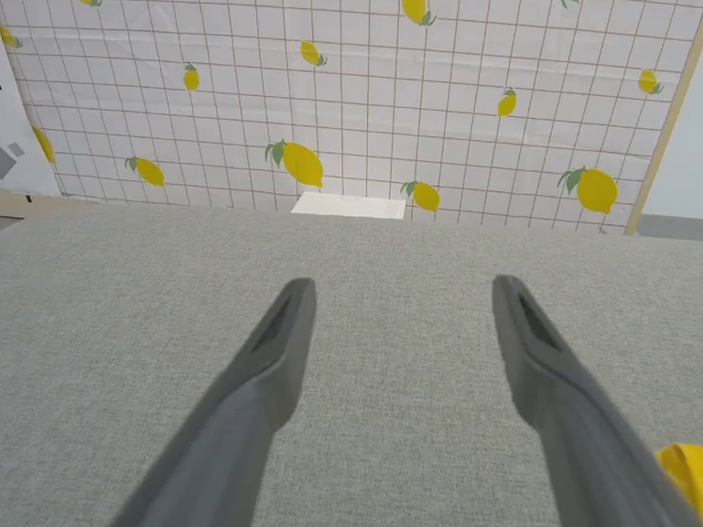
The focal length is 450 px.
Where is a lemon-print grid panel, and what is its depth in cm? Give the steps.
Pixel: (352, 67)
Edge pixels: (20, 90), (686, 90)
Apparent size = 686 - 20 = 666 px
Physical size ~ 127.3 cm
Distance from the camera = focal length * physical size / apparent size = 450 * 127.3 / 666 = 86.0 cm
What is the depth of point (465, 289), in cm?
31.2
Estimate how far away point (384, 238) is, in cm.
37.8
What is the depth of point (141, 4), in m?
0.770
